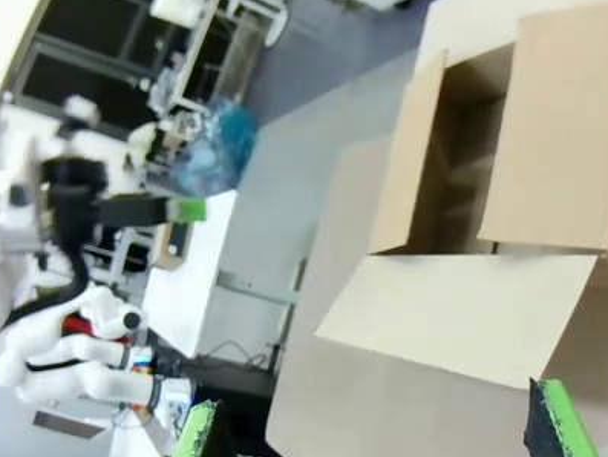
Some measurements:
Q: Of the point at (411, 57) and the point at (225, 376), which one is farther from the camera?
A: I think the point at (411, 57).
Q: Of the point at (221, 207) and the point at (578, 69), which one is farther from the camera?
A: I think the point at (221, 207).
Q: Of the point at (164, 236) and the point at (235, 405), which one is farther from the camera?
A: I think the point at (164, 236).
Q: Give me the range from the camera to the point at (150, 94).
A: The depth is 5.29 m.
Q: What distance is there between the point at (225, 376) and the point at (150, 94)?
A: Looks like 4.03 m.
